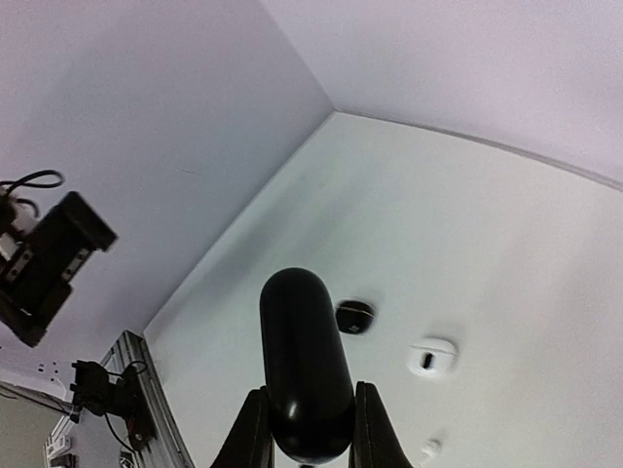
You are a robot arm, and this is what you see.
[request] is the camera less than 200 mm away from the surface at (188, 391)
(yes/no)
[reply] no
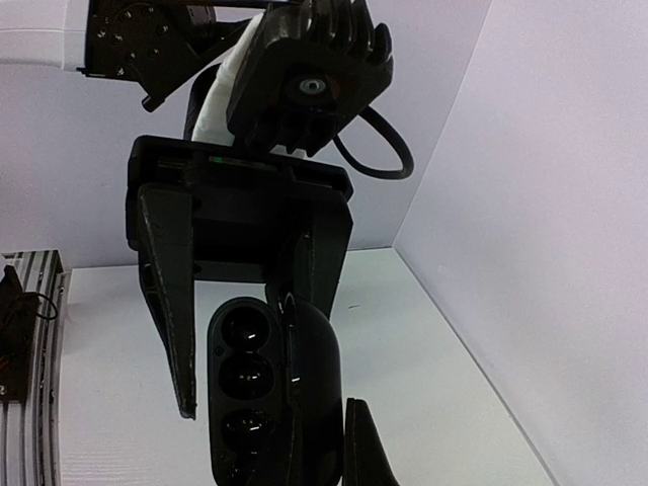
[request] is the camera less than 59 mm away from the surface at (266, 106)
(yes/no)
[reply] no
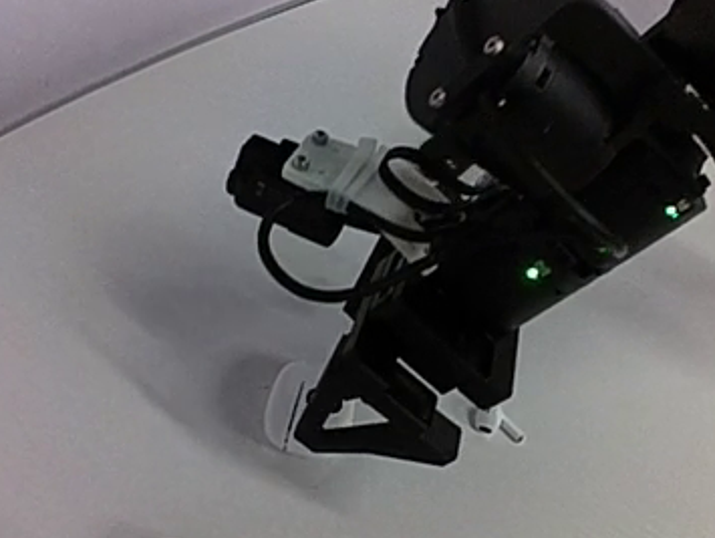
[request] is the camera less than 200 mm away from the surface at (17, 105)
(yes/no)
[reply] no
